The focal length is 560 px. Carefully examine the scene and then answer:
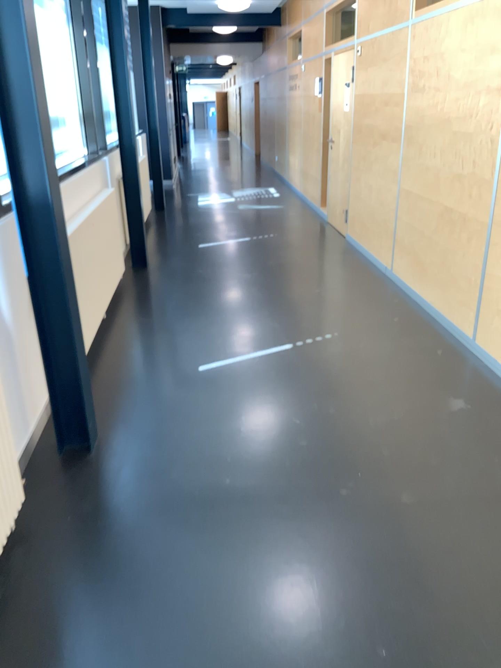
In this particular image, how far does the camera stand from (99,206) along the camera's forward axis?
4312 millimetres

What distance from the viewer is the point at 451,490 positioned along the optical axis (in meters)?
2.36

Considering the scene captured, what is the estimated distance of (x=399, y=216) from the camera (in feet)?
15.5

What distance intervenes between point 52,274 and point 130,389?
110cm

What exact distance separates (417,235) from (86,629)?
3606mm

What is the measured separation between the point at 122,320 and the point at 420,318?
227cm

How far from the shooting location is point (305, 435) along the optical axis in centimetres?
277

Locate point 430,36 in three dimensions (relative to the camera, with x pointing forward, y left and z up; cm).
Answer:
(393, -127, 204)

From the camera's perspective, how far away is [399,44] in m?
4.53

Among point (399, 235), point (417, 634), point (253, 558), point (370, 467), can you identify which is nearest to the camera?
point (417, 634)

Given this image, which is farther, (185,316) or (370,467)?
(185,316)

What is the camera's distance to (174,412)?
300cm

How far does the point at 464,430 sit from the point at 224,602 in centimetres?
154

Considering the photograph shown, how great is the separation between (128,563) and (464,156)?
9.96 ft

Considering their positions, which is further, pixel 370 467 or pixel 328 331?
pixel 328 331

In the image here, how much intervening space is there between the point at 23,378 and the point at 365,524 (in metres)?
1.62

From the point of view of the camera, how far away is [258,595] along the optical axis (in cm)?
187

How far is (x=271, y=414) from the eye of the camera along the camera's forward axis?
2965mm

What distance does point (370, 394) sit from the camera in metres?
3.17

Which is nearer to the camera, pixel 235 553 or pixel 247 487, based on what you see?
pixel 235 553

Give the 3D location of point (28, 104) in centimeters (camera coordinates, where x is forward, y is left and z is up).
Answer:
(212, 84, 84)

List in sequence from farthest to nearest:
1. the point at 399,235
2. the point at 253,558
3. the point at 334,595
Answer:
1. the point at 399,235
2. the point at 253,558
3. the point at 334,595

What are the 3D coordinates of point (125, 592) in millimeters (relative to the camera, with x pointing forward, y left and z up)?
(1891, 419, -897)
